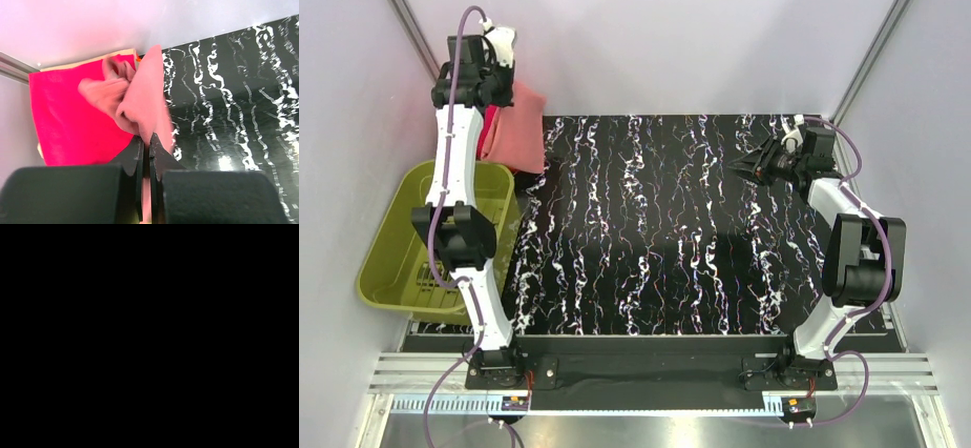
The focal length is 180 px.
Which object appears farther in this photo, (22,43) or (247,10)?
(247,10)

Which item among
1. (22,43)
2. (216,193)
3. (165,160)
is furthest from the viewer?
(22,43)

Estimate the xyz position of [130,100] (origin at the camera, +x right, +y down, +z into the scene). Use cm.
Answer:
(-1.3, -0.9, 12.0)

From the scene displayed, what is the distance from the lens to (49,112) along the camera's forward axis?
0.352 m

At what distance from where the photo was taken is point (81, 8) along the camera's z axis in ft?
0.903

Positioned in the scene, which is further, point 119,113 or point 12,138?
point 12,138

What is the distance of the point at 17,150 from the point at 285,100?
57.7cm

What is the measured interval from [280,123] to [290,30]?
22.1 cm

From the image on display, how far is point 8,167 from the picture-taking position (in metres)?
0.332

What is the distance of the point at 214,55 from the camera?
0.442 m

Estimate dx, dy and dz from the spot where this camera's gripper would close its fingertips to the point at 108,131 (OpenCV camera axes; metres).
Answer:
(-0.077, 0.015, 0.195)

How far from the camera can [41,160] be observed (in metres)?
0.412

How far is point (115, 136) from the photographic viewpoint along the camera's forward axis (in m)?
0.341

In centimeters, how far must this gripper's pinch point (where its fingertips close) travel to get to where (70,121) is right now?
25.1

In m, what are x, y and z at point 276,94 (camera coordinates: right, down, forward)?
(0.284, -0.044, 0.408)

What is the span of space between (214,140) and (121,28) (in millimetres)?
308

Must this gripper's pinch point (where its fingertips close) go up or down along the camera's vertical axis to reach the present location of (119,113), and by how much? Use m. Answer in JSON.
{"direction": "up", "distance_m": 0.020}

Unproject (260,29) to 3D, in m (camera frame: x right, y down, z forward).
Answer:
(0.266, -0.205, 0.436)

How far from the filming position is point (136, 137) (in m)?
0.128

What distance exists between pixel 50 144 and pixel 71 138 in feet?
0.134

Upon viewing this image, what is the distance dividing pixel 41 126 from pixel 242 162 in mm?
422

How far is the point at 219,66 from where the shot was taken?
1.432 feet

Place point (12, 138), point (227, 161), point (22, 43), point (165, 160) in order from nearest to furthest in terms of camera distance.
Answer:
point (165, 160) < point (22, 43) < point (12, 138) < point (227, 161)

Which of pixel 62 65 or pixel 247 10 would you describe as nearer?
pixel 247 10

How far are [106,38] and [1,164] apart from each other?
0.303m

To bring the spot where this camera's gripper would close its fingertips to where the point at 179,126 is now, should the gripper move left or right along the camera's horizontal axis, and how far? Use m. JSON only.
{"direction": "right", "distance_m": 0.072}

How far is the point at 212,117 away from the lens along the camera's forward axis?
0.422 m
